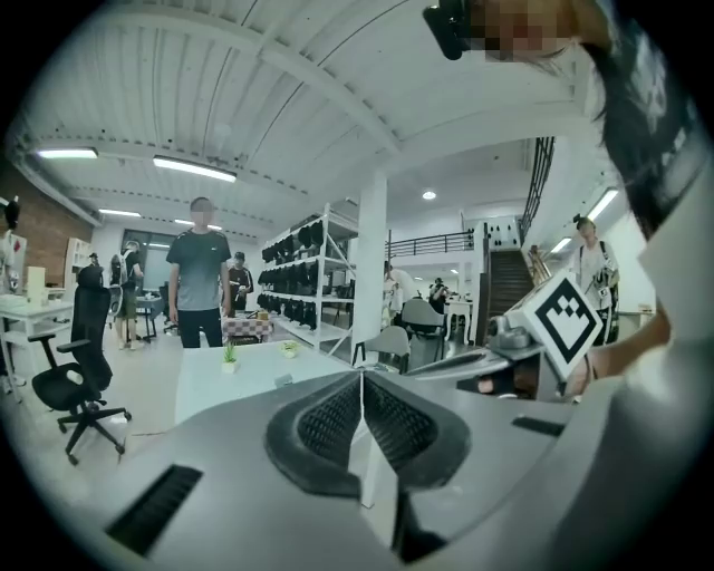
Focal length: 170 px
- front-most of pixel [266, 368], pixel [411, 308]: pixel [266, 368]
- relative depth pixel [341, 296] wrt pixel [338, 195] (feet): -1.7
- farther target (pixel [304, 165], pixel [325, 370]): pixel [304, 165]
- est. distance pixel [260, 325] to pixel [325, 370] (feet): 6.0
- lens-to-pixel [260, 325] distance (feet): 6.8
